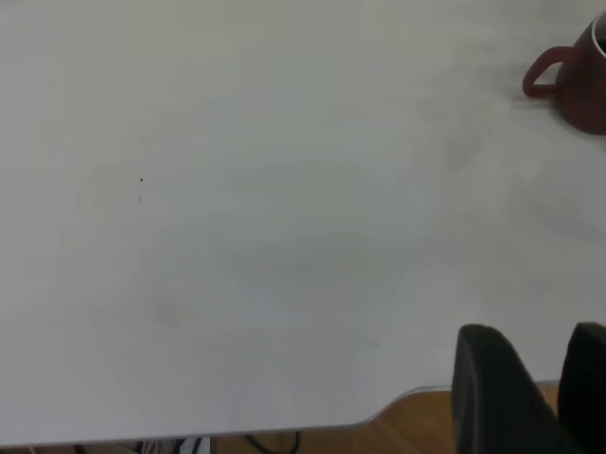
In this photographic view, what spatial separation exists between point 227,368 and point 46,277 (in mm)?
188

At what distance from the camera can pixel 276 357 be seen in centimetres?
48.0

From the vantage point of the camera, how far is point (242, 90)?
24.02 inches

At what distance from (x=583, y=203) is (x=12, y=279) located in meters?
0.518

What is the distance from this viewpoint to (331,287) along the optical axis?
506mm

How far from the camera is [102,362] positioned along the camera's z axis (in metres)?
0.485

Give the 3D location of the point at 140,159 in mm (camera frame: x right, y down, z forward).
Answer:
(-167, -74, 576)

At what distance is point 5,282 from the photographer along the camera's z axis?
522 millimetres

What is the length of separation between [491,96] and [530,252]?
17.4cm

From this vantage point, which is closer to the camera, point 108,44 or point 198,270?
point 198,270

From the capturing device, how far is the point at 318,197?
54.7cm

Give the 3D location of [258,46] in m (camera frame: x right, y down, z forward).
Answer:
(-0.056, -0.205, 0.637)

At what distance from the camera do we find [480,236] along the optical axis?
521mm

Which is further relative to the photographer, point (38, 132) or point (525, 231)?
point (38, 132)

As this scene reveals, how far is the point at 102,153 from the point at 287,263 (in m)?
0.224

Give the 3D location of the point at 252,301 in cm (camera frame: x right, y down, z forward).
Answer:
(-5.0, 5.9, 50.3)

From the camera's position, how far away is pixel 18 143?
591mm

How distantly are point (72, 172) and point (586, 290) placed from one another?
484mm

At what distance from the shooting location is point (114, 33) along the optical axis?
656 millimetres

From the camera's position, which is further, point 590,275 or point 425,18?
point 425,18

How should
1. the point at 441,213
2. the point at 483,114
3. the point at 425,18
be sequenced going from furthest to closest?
1. the point at 425,18
2. the point at 483,114
3. the point at 441,213

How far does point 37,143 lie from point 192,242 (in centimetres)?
20.3

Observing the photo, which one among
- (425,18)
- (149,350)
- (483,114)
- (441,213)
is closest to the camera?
(149,350)
